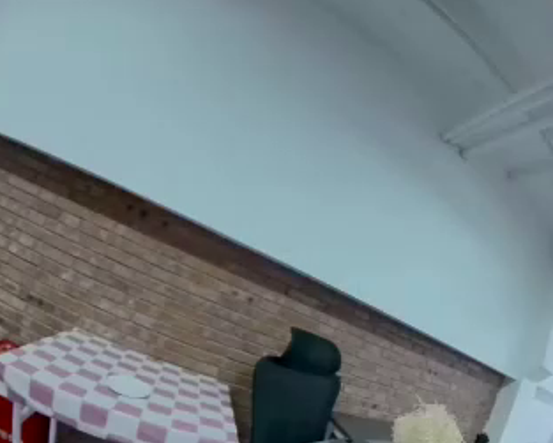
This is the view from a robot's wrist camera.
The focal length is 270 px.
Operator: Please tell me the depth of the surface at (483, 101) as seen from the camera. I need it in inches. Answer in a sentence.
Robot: The distance between the lens and the surface at (483, 101) is 64.7 inches.
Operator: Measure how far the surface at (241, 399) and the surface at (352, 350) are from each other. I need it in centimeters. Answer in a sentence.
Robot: distance from the surface at (241, 399) to the surface at (352, 350) is roughly 70.9 centimeters
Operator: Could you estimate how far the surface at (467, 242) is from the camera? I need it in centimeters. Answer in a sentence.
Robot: In camera coordinates, the surface at (467, 242) has a depth of 163.3 centimeters.
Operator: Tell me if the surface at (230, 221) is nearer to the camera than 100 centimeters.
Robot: nope
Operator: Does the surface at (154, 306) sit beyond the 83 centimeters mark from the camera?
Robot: yep
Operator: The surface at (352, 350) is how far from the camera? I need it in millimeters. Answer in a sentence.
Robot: In camera coordinates, the surface at (352, 350) has a depth of 1407 millimeters.
